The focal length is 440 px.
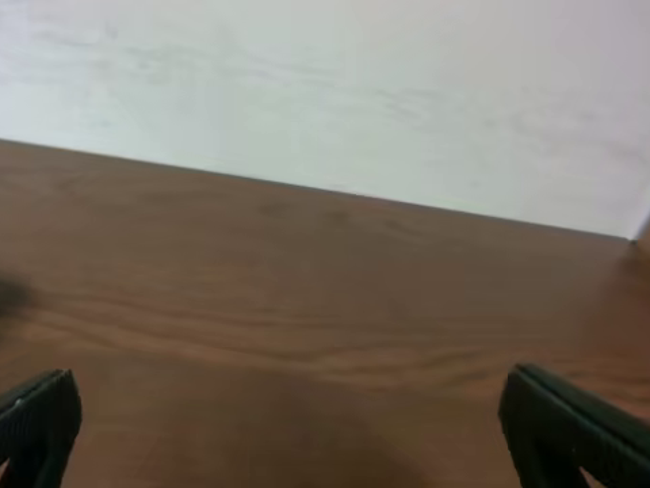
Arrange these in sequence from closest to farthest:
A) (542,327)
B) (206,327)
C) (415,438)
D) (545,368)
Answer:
1. (415,438)
2. (206,327)
3. (545,368)
4. (542,327)

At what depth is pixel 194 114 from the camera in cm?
55.7

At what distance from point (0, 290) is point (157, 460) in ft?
0.655

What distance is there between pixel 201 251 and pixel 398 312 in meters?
0.201

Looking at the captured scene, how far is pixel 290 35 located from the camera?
0.519 meters

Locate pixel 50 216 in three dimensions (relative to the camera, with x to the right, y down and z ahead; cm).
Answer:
(-28.2, -2.9, 42.7)

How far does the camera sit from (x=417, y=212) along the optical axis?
62.9cm

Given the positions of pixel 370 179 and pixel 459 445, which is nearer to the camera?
pixel 459 445

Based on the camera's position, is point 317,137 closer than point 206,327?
No

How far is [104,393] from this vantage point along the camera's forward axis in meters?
0.272

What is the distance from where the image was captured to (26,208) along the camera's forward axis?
0.429 meters

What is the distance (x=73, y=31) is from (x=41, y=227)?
25.5 cm

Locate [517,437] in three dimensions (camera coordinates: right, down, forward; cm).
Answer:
(3.9, 4.0, 9.3)

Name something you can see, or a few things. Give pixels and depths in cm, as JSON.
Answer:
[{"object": "desk", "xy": [332, 298], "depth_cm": 41.4}]

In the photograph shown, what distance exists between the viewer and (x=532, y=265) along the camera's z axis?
0.562 meters

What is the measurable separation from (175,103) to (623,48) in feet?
1.806

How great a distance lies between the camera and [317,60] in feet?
1.757

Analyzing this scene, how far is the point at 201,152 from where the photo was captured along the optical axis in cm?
58.5
